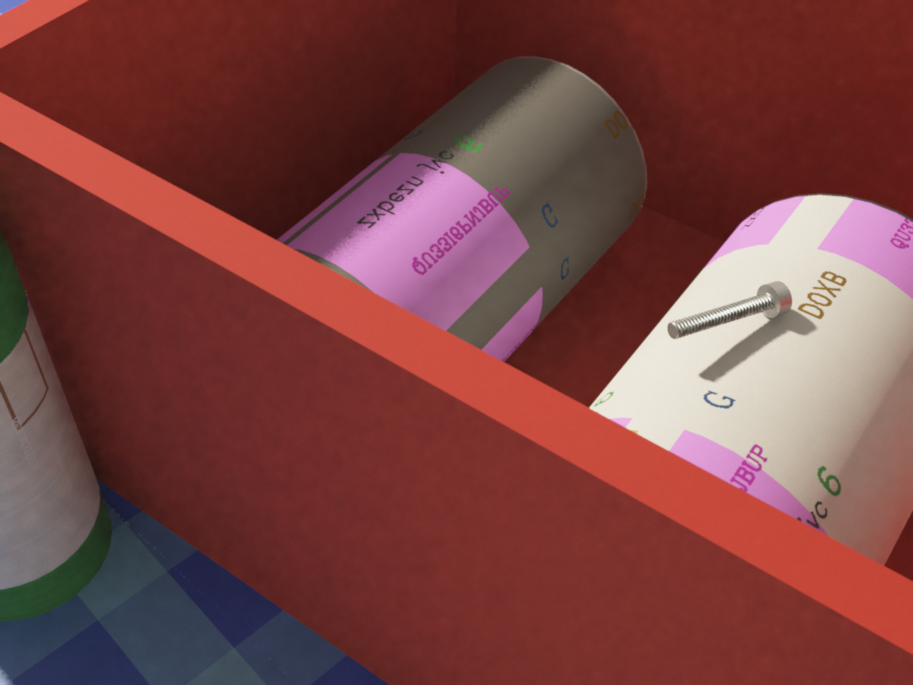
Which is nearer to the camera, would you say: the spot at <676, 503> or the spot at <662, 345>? The spot at <676, 503>
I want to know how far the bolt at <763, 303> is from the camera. 24.0 cm
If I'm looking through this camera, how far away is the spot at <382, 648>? 25.4 cm
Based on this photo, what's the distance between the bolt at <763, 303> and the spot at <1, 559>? 18.3 cm
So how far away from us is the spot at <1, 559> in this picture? 25.6 cm
